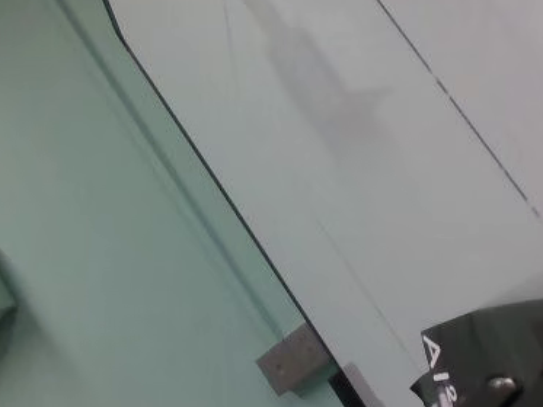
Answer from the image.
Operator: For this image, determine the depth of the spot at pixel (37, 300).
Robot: It's 201.8 cm away.
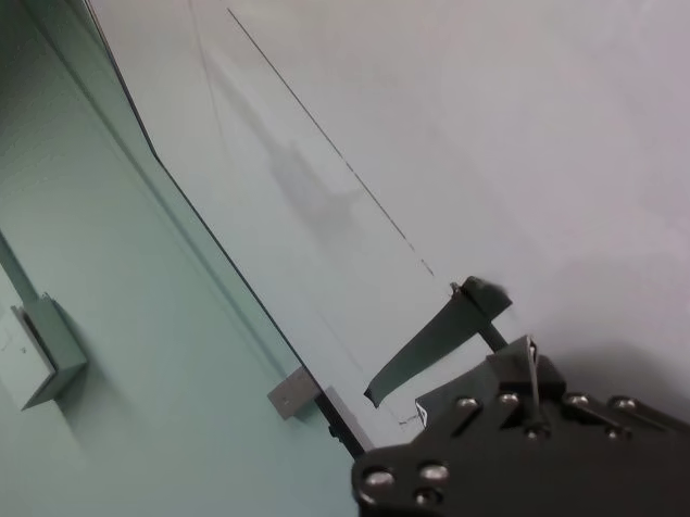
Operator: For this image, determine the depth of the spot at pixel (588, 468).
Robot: It's 10.9 cm away.
